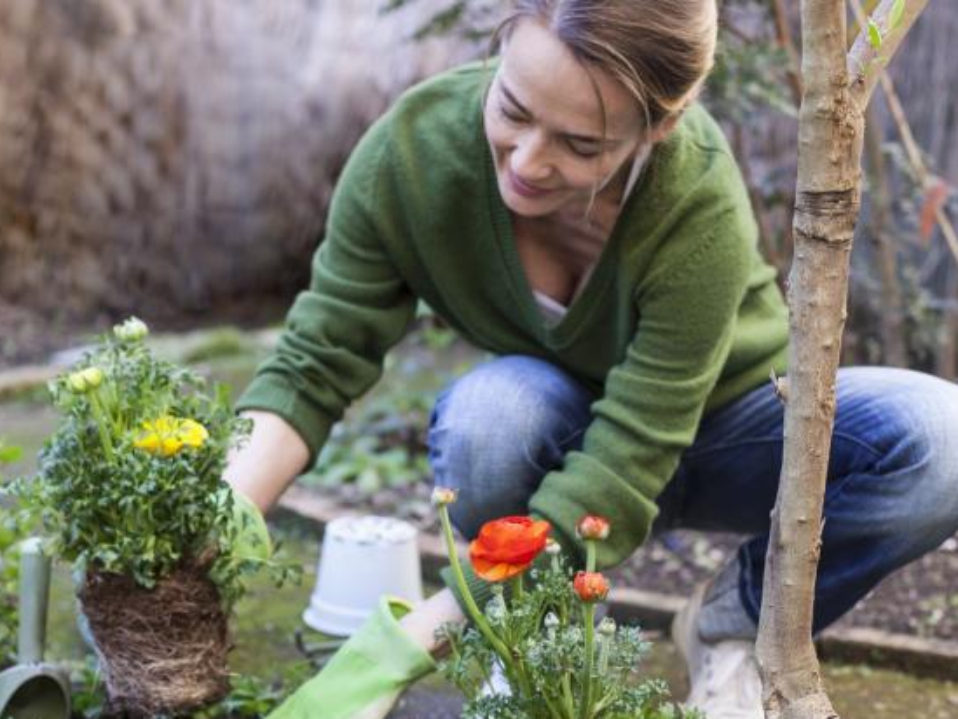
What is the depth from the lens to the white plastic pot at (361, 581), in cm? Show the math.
Edges: (349, 514), (348, 636)
Physical size across the line of sight ≈ 20.0 cm
Size in pixels = √((349 - 348)² + (636 - 514)²) = 122 px
Focal length ≈ 1520 px
Depth = focal length · physical size / size in pixels = 1520 · 20.0 / 122 = 249.2 cm
